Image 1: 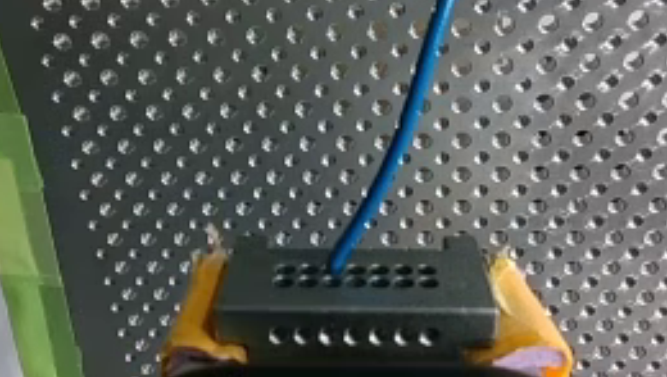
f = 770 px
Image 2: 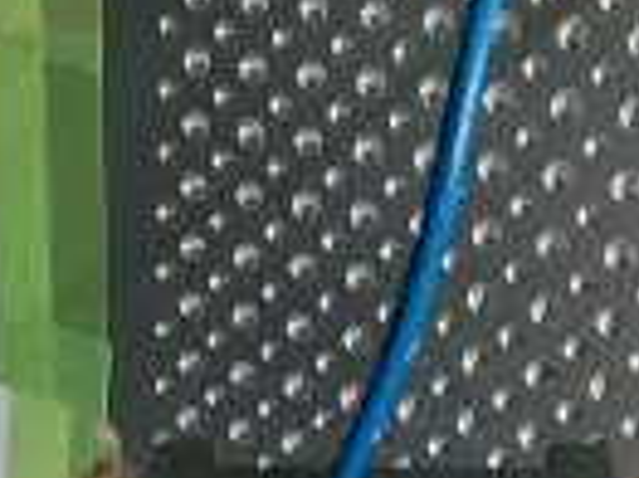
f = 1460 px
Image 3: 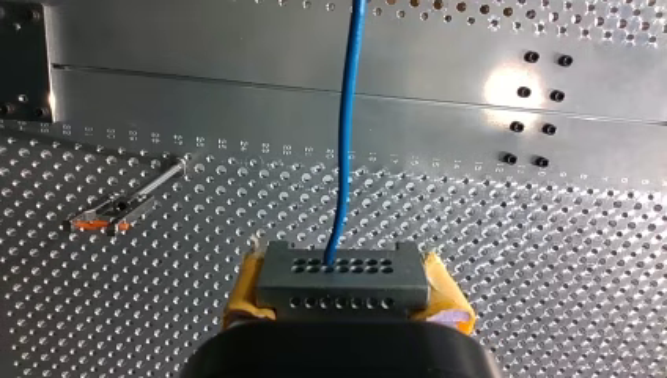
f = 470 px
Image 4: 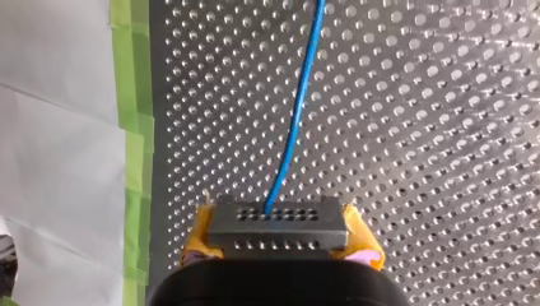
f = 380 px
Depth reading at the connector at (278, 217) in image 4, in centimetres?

12.1

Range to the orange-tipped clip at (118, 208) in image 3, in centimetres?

32.0

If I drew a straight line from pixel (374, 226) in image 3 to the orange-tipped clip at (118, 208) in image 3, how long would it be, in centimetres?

23.4

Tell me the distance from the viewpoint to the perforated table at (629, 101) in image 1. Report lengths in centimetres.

37.5

